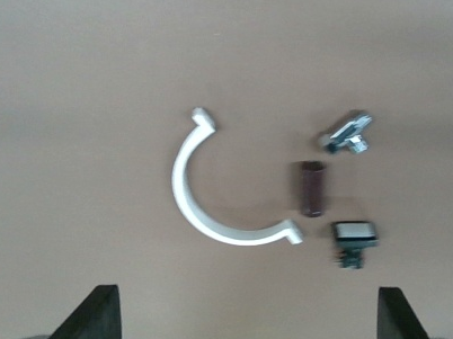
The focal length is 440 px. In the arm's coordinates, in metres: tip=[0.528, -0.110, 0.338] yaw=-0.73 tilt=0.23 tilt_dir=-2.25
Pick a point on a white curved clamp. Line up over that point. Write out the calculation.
White curved clamp: at (286, 229)
Where the gripper would land: (262, 107)
Offset right in the image ≈ 0.026 m
Offset up in the image ≈ -0.150 m
Image right, in the arm's axes = (cos(yaw), sin(yaw)) = (cos(-0.73), sin(-0.73)) = (0.745, -0.667)
Image up, in the arm's axes = (-sin(yaw), cos(yaw)) = (0.667, 0.745)
Move = offset right · image right + offset up · image up = 0.026 · (0.745, -0.667) + (-0.150) · (0.667, 0.745) = (-0.081, -0.129) m
Target = tip + move = (0.528, -0.110) + (-0.081, -0.129) = (0.447, -0.239) m
Length of the move = √((-0.081)² + (-0.129)²) = 0.152 m
Lined up to begin with (within 0.02 m)? 0.152 ≥ 0.02, so no
